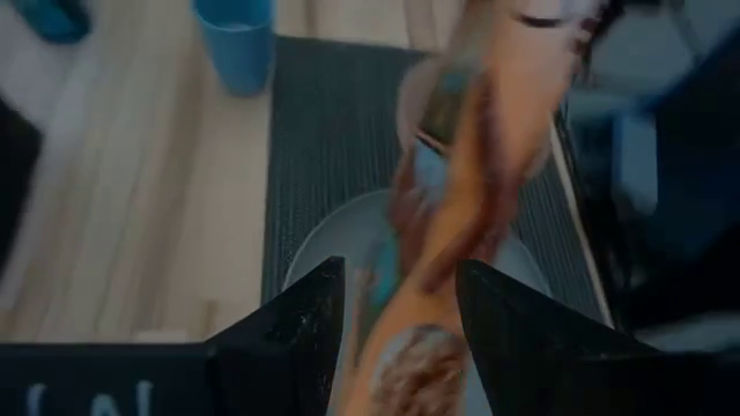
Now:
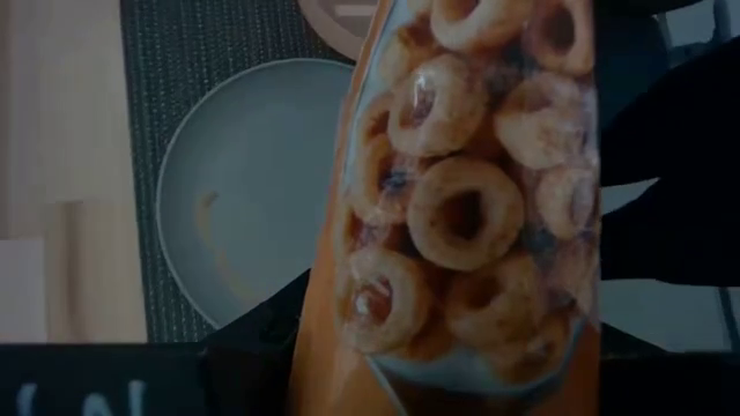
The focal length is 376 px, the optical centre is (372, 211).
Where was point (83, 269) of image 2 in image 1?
hidden
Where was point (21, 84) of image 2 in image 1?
[194, 207]
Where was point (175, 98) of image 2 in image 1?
[301, 218]
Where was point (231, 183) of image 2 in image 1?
hidden
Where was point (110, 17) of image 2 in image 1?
[261, 157]
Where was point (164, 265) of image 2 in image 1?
hidden
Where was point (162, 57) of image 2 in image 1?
[294, 185]
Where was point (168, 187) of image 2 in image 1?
hidden
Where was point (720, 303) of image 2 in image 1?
out of view
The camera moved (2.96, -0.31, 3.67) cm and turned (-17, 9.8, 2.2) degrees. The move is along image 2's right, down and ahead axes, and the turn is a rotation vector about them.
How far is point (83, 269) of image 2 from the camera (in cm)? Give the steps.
In image 1: hidden, so can't triangulate
Estimated depth: about 28.0 cm
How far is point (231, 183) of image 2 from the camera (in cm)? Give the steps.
In image 1: hidden, so can't triangulate
Estimated depth: about 32.3 cm
